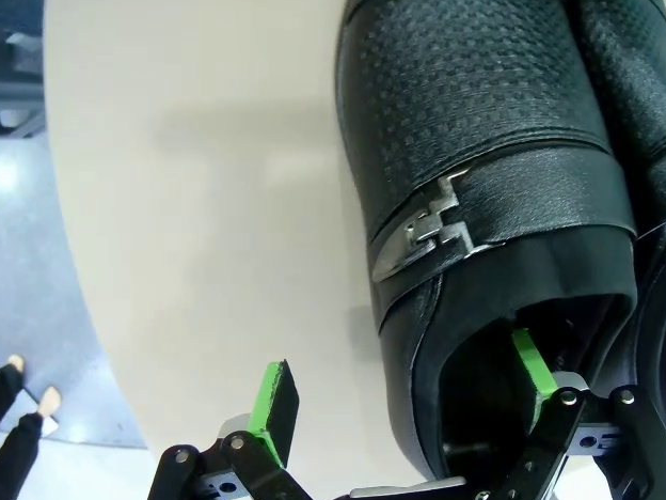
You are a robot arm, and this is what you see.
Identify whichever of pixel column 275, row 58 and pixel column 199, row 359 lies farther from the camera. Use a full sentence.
Checking pixel column 275, row 58 against pixel column 199, row 359, the farther from the camera turns out to be pixel column 199, row 359.
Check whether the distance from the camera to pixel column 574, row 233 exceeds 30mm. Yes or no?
Yes
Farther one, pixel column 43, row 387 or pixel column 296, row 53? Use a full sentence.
Between pixel column 296, row 53 and pixel column 43, row 387, the one that lies farther from the camera is pixel column 43, row 387.
